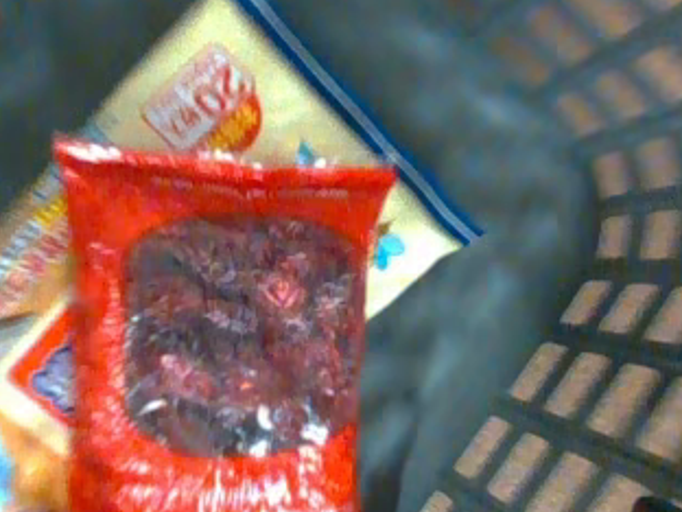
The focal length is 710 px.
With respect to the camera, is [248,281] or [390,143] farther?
[390,143]

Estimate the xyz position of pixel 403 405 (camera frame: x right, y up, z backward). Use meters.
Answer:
(0.025, -0.061, -0.289)

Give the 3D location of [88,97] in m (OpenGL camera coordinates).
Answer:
(-0.093, 0.059, -0.258)

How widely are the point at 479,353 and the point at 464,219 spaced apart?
5.9 centimetres

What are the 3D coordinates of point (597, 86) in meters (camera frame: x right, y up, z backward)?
(0.091, 0.060, -0.266)

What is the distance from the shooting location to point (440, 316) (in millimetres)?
294

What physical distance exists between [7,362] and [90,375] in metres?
0.03

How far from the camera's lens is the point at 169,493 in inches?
8.54

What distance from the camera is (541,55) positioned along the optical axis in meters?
0.27

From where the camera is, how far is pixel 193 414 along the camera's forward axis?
21.6 cm

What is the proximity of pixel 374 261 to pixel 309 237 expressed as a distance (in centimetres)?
3.7

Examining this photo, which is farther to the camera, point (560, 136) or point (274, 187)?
point (560, 136)

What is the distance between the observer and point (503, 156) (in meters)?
0.30

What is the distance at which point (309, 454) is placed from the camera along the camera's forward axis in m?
0.23

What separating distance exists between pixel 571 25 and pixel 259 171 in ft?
0.38

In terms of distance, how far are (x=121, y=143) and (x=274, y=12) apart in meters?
0.08

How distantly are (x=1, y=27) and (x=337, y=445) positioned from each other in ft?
0.59

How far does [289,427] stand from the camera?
0.740 feet

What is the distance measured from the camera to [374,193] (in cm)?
24.2

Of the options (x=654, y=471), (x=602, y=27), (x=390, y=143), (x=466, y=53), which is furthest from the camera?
(x=466, y=53)

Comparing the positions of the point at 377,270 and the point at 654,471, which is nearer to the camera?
the point at 654,471

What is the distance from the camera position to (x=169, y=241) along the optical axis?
0.22 metres

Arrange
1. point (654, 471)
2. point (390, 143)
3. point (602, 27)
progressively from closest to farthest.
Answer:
point (654, 471), point (602, 27), point (390, 143)
